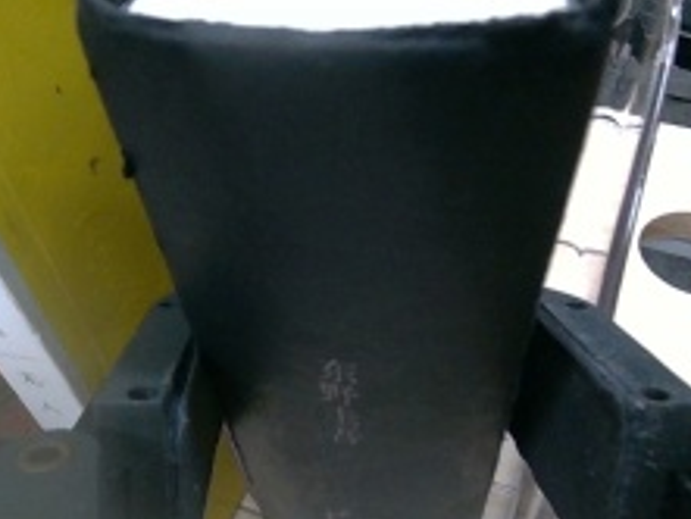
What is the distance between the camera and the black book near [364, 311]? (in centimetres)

Approximately 6.2 cm.

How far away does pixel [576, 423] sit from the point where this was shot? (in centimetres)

Approximately 8.2 cm.

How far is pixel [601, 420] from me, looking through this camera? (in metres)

Approximately 0.076 m.

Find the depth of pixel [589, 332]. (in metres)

Approximately 0.087 m.

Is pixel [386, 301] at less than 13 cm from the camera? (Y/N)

Y.

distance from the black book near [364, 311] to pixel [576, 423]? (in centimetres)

Approximately 3.6 cm.

